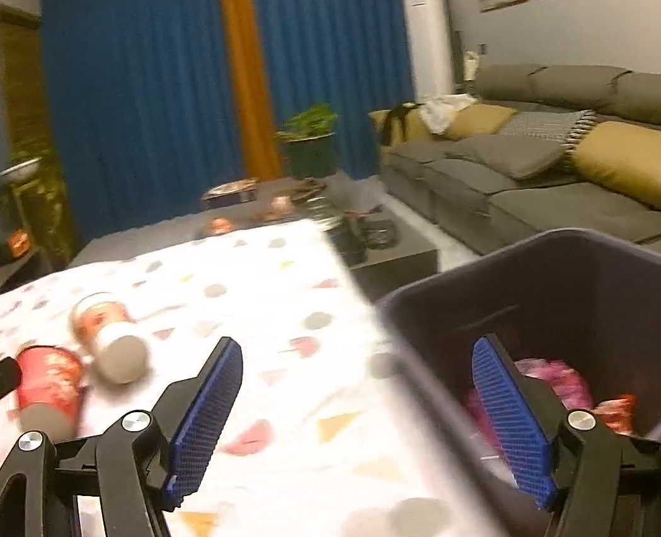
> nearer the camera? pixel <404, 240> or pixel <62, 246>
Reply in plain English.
Pixel <404, 240> is nearer the lens.
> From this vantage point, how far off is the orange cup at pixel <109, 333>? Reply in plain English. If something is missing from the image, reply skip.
Roughly 12.0 inches from the viewpoint.
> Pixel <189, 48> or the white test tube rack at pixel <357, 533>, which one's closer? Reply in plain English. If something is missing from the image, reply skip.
skip
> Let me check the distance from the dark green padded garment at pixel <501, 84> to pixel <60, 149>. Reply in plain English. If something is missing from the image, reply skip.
skip
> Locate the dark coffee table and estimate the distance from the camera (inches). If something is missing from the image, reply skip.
<390, 251>, 41.8 inches
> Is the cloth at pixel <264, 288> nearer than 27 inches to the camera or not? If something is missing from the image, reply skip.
Yes
